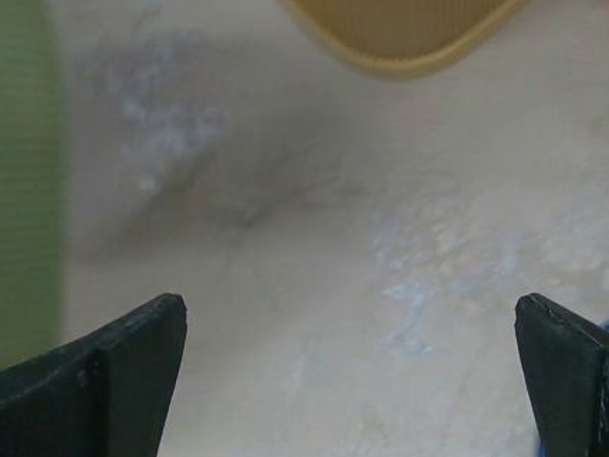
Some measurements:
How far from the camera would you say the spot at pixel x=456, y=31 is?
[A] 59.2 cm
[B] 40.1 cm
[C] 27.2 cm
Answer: [B] 40.1 cm
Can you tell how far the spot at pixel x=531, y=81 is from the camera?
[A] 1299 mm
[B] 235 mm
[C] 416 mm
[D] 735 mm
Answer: [C] 416 mm
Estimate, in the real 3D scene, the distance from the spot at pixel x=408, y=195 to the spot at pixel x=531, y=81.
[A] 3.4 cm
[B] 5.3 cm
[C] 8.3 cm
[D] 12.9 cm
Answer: [D] 12.9 cm
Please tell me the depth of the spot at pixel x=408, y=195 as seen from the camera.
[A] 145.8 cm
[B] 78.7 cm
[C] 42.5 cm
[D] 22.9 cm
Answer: [C] 42.5 cm
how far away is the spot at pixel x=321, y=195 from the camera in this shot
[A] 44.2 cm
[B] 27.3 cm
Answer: [A] 44.2 cm
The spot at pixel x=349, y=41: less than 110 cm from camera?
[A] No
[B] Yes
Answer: [B] Yes
